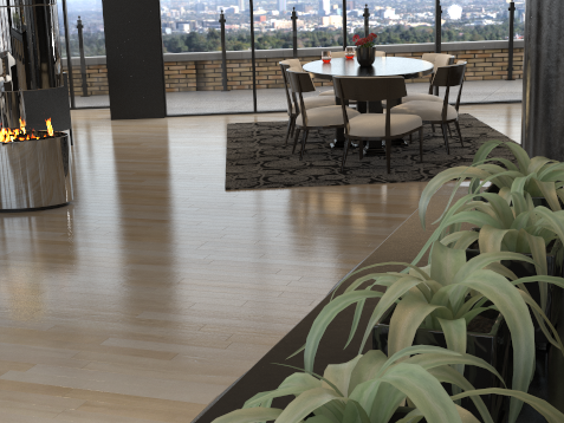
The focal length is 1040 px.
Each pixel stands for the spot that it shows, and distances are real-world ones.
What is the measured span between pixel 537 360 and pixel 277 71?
11326 millimetres

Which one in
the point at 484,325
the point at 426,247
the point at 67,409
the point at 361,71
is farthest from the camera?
the point at 361,71

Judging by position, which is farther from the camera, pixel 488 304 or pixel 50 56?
pixel 50 56

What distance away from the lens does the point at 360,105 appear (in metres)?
10.3

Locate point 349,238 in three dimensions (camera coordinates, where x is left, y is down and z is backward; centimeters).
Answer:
(-43, 17, -663)

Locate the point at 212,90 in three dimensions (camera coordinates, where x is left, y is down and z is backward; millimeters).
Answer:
(849, -1463, -12724)

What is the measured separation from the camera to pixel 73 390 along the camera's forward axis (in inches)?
168

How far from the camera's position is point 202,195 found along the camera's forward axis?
808 centimetres

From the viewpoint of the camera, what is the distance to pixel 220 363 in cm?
454

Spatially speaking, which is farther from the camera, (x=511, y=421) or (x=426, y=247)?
(x=426, y=247)

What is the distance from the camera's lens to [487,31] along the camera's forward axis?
41.5 ft

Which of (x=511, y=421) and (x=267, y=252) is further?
(x=267, y=252)

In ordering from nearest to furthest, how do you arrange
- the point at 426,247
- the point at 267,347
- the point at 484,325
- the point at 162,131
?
the point at 484,325 → the point at 426,247 → the point at 267,347 → the point at 162,131

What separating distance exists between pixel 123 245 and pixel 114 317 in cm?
148

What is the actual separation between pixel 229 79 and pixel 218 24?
2.20ft

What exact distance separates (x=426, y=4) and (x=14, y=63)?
6.41 meters

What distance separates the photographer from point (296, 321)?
5053 mm

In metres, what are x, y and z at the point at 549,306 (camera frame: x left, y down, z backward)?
(-0.40, 0.14, -1.58)

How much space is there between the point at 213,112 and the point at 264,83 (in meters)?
0.71

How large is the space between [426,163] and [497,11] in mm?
4318

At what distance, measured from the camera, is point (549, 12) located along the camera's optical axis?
357cm

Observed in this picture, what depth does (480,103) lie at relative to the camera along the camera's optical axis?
1279 centimetres

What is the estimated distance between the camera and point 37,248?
261 inches
